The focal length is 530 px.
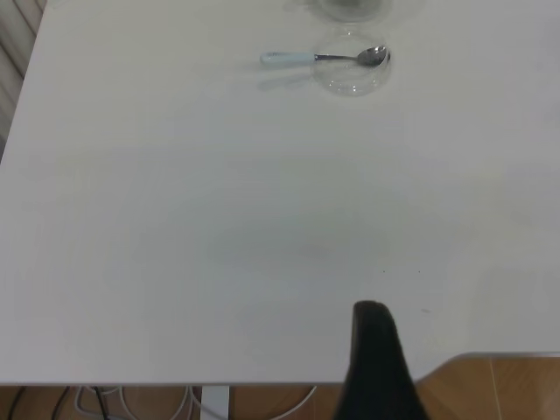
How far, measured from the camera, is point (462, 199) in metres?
0.510

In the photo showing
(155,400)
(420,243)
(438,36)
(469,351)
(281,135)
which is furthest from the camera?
(155,400)

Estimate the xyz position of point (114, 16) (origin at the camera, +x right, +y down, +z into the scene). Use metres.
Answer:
(-0.198, -0.232, 0.625)

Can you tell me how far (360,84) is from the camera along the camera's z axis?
57.4 cm

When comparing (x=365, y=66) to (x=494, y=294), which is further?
(x=365, y=66)

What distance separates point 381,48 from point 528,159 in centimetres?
19.5

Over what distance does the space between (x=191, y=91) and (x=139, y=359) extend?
28.3cm

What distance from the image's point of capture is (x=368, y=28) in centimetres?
60.7

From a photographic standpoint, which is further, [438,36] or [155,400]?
[155,400]

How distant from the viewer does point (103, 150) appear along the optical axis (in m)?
0.547

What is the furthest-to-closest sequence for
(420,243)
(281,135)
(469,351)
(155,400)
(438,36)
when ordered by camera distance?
(155,400)
(438,36)
(281,135)
(420,243)
(469,351)

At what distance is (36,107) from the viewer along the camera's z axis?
1.877 feet

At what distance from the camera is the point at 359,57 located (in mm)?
589

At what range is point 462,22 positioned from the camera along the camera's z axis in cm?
60.6

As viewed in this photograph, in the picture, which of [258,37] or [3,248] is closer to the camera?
[3,248]

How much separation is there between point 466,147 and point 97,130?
37.5cm

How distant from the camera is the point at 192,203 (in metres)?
0.517

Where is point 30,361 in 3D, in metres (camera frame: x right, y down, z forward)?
(-0.215, 0.122, 0.454)

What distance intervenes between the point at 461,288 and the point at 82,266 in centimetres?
34.0

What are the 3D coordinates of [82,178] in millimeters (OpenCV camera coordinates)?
(-201, -38, 533)

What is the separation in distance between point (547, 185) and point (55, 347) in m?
0.469

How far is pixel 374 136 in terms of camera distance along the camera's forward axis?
54.4 centimetres

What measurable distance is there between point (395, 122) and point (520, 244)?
0.555 ft
